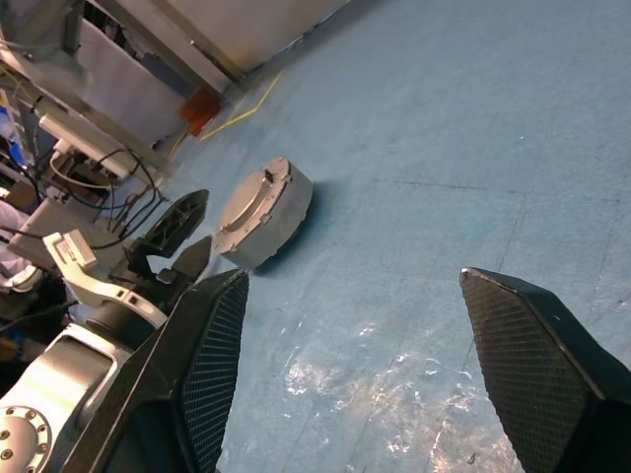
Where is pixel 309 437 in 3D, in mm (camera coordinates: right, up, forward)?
(-1, -98, 190)

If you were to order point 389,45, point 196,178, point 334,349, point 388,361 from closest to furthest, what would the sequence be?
point 388,361 < point 334,349 < point 389,45 < point 196,178

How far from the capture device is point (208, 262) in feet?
1.182

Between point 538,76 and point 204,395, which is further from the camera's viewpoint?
point 538,76

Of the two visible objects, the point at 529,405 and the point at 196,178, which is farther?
the point at 196,178

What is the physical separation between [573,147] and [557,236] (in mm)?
48

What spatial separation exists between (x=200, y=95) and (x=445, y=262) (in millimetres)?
848

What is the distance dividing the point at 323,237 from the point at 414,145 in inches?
3.52

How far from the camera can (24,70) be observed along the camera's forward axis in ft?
2.301

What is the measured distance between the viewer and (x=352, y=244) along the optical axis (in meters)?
0.253

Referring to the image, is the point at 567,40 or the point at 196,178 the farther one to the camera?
the point at 196,178

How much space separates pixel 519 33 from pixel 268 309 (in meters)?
0.249

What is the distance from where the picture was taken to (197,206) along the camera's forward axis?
0.331 meters

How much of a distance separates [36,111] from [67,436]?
2.641 feet

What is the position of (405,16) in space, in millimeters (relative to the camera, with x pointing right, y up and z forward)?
(99, 230, 403)

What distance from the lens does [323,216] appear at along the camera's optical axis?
29.8 cm

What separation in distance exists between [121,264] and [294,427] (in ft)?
0.653

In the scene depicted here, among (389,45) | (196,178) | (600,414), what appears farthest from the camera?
(196,178)

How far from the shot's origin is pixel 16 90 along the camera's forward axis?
0.753m

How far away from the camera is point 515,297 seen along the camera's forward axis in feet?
0.254

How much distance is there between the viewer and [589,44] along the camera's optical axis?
20.1 centimetres

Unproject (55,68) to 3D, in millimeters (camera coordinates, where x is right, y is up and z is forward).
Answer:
(-503, 332, 758)

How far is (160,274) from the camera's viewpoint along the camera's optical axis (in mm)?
324
